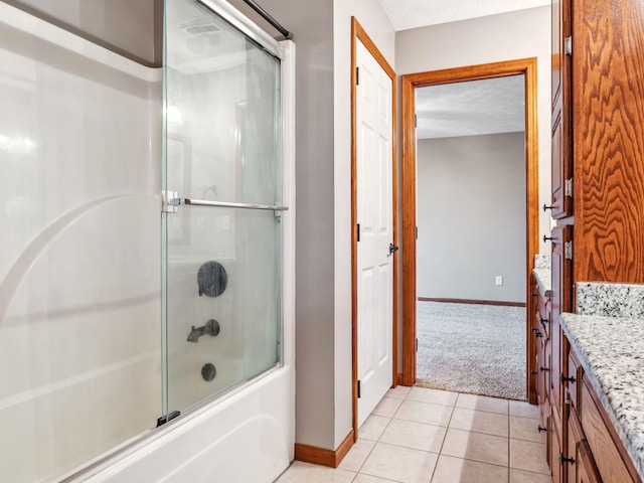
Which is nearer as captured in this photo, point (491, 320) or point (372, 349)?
point (372, 349)

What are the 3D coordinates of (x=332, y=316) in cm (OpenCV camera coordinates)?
(5, 35, 212)

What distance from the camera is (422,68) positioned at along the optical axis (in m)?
3.21

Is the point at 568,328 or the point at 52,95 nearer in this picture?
the point at 568,328

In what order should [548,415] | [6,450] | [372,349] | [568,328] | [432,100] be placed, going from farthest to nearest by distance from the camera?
[432,100] → [372,349] → [548,415] → [6,450] → [568,328]

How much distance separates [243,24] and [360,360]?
1.75 metres

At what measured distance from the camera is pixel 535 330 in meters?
2.65

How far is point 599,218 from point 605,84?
36 centimetres

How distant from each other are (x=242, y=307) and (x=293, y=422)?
25.5 inches

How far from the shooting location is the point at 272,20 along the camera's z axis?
6.55 feet

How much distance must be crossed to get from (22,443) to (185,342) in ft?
2.11

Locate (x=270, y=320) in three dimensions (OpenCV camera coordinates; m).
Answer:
(-0.24, 0.36, 2.11)

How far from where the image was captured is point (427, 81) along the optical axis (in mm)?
3195

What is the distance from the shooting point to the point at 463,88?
15.1 ft

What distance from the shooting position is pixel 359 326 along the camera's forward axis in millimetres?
2508

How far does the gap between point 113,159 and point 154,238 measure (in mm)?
399

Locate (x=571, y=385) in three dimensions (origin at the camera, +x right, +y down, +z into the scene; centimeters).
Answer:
(68, 40, 125)

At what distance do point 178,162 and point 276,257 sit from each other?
0.71 m

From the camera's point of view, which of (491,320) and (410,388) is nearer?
(410,388)

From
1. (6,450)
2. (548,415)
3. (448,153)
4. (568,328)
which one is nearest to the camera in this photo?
(568,328)

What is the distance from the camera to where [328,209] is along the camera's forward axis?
213 cm

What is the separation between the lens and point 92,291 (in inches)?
73.0

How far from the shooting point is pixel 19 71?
1.58 m
